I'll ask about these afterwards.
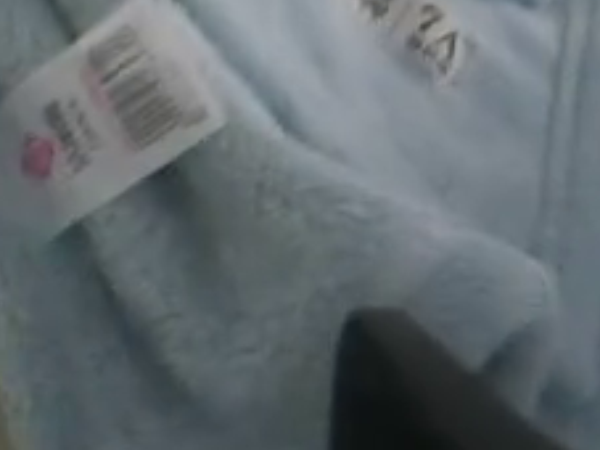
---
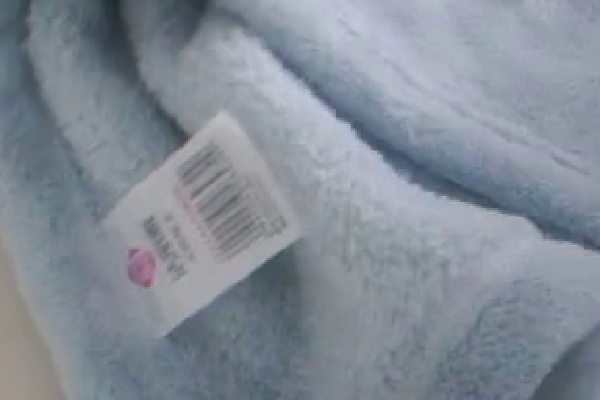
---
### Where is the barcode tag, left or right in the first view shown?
Left

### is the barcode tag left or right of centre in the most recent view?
Left

